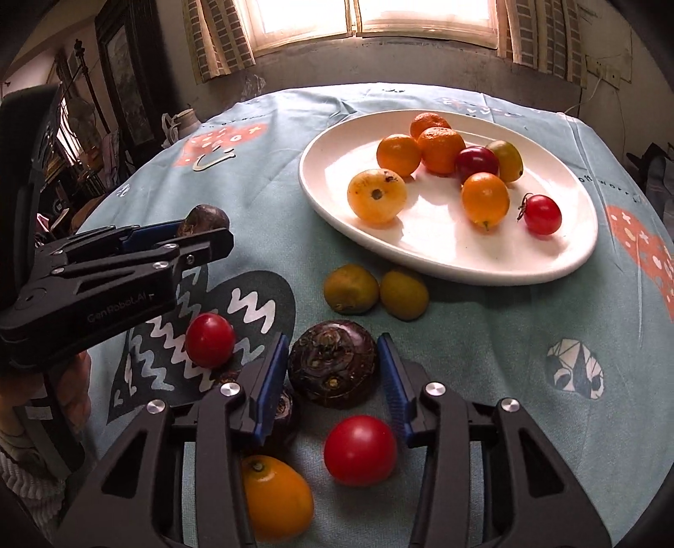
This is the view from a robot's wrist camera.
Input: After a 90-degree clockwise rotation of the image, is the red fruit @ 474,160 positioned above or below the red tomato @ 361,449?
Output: Below.
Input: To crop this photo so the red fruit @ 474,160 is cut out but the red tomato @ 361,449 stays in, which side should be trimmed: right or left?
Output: Right.
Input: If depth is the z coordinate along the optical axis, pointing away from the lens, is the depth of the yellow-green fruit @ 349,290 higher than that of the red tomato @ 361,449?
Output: Yes.
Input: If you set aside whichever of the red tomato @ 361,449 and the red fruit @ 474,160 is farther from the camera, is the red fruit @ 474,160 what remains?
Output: No.
